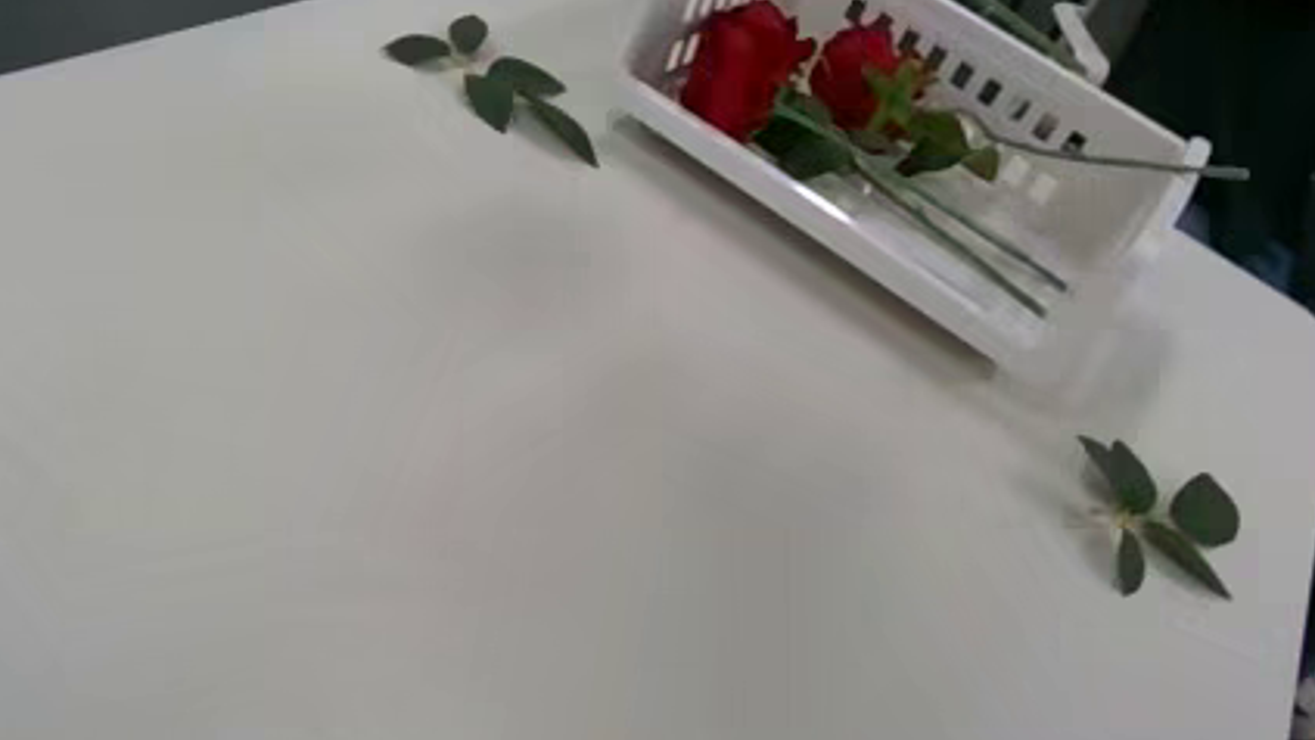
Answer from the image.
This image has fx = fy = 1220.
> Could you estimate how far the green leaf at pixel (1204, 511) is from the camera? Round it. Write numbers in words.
Twenty-eight inches
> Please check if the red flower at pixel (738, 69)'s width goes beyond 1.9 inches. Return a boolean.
True
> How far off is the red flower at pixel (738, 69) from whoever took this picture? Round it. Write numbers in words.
Thirty-one inches
